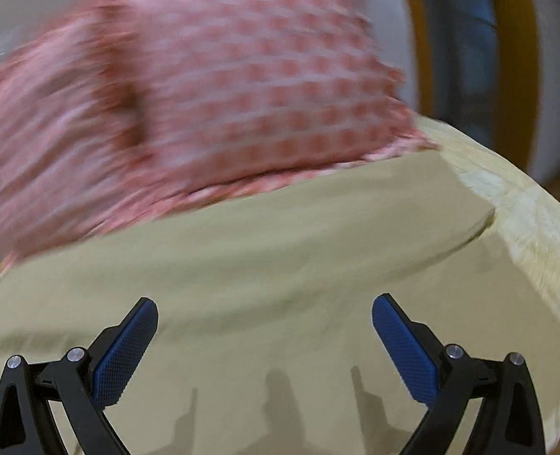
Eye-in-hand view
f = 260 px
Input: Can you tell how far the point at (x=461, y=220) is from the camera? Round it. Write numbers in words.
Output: Twenty-two centimetres
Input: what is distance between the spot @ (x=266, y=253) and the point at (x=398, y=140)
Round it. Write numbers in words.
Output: Twenty-eight centimetres
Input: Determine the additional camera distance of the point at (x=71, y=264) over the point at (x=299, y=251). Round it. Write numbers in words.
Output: Four centimetres
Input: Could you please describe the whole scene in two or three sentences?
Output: A large piece of beige fabric lies spread out in front of the camera, with a pale yellowish patterned surface visible at the right. Behind it is a red or pink and white patterned fabric item, and brown upright shapes are blurred in the background at the upper right. Two black gripper fingers with blue pads reach in from the lower left and lower right.
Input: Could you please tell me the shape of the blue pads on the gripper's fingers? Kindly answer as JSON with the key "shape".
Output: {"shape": "elongated, roughly rectangular"}
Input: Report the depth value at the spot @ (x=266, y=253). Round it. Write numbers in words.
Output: Twenty-five centimetres
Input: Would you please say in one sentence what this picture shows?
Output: A two-fingered gripper is held over a spread-out piece of beige fabric, with a red and white patterned fabric item behind it.
